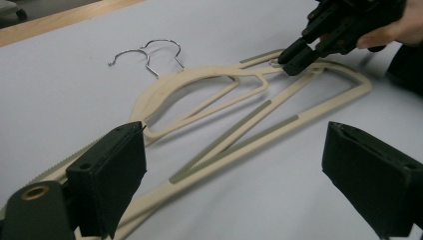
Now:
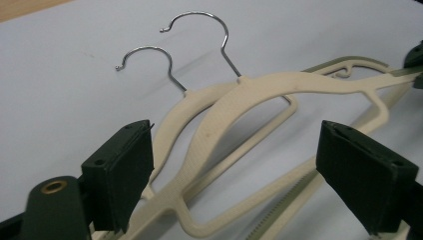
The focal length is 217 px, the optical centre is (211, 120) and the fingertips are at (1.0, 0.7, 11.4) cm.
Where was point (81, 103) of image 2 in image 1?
[83, 86]
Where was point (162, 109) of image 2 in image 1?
[141, 87]
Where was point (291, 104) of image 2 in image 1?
[235, 80]
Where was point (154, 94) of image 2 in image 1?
[135, 79]
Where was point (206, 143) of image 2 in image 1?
[160, 98]
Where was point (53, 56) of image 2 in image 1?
[62, 59]
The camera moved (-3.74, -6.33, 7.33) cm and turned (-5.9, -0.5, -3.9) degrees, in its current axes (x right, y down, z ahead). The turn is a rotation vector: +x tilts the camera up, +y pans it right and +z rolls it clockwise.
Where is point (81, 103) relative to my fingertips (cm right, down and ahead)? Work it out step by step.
Same point in image 1: (83, 86)
Lens distortion: small
Corrected for the turn = (83, 86) rotated by (5.9, 0.5, 3.9) degrees = (86, 54)
Parallax in y = 54 - 103 = -49 px
Pixels from centre = 54 - 120 = -66 px
Depth = (focal length * move down - pixels from centre * move ahead) / parallax = (217 * (-6.33) - (-66) * 7.33) / (-49) = (-1373.61 - (-483.78)) / (-49) = -889.83 / (-49) = 18.2 cm
Right of the camera: about -11.1 cm
Down from the camera: about -1.4 cm
From the fingertips = (right, down, depth) - fingertips = (-11.1, -1.4, 18.2) - (1.0, 0.7, 11.4) = (-12.1, -2.1, 6.8) cm
Would closing now pinch that exact spot? no
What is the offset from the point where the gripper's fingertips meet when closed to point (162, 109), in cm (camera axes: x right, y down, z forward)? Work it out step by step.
Same point in image 1: (141, 87)
Lens distortion: small
Corrected for the turn = (141, 87) rotated by (5.9, 0.5, 3.9) degrees = (145, 59)
Parallax in y = 59 - 109 = -50 px
Pixels from centre = 59 - 120 = -61 px
Depth = (focal length * move down - pixels from centre * move ahead) / parallax = (217 * (-6.33) - (-61) * 7.33) / (-50) = (-1373.61 - (-447.13)) / (-50) = -926.48 / (-50) = 18.5 cm
Right of the camera = (x - centre x) * depth / focal length = (162 - 211) * 18.5 / 217 = -4.2 cm
Down from the camera = (y - centre y) * depth / focal length = (109 - 120) * 18.5 / 217 = -0.9 cm
From the fingertips = (right, down, depth) - fingertips = (-4.2, -0.9, 18.5) - (1.0, 0.7, 11.4) = (-5.2, -1.6, 7.1) cm
Would closing now pinch that exact spot? no
